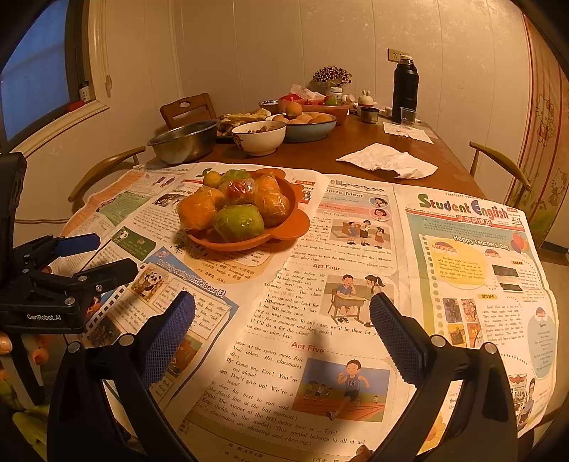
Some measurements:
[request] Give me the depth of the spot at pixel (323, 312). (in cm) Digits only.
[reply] 16.1
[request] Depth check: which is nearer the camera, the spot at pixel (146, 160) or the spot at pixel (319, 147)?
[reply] spot at pixel (319, 147)
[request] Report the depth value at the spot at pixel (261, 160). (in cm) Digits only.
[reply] 41.1
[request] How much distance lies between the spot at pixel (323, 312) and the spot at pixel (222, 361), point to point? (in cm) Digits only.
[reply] 8.5
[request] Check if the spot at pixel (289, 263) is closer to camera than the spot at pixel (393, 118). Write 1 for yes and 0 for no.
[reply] 1
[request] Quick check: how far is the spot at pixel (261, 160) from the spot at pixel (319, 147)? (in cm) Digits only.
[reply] 13.6
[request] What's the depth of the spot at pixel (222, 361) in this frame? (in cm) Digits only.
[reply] 13.4
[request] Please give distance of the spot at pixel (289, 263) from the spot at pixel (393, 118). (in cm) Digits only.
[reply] 82.4
